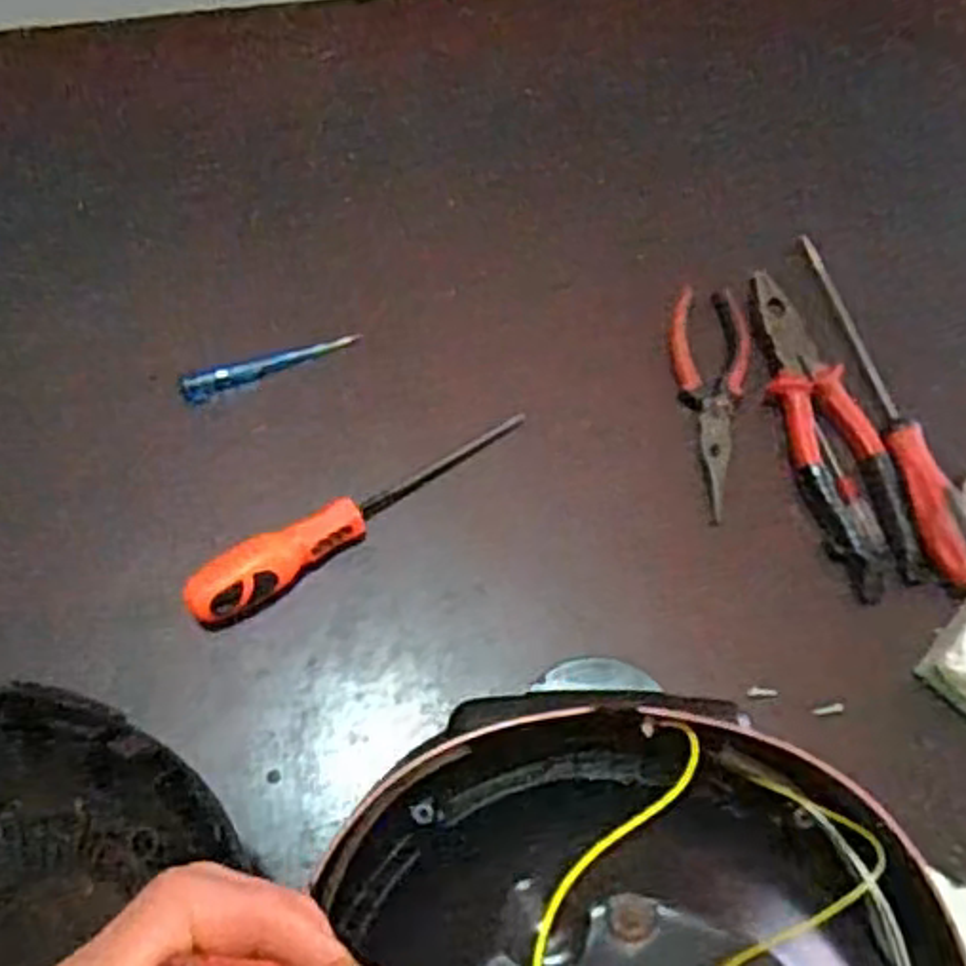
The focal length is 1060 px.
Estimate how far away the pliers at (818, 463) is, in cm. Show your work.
Edges: (753, 272), (873, 601)
Physical size across the line of sight ~ 21.4 cm
Size in pixels = sqrt((873 - 753)**2 + (601 - 272)**2) = 350 px
Depth = focal length * physical size / size in pixels = 1060 * 21.4 / 350 = 64.8 cm
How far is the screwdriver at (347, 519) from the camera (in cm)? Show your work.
Edges: (194, 620), (523, 414)
Physical size across the line of sight ~ 22.6 cm
Size in pixels = sqrt((523 - 194)**2 + (620 - 414)**2) = 388 px
Depth = focal length * physical size / size in pixels = 1060 * 22.6 / 388 = 61.7 cm
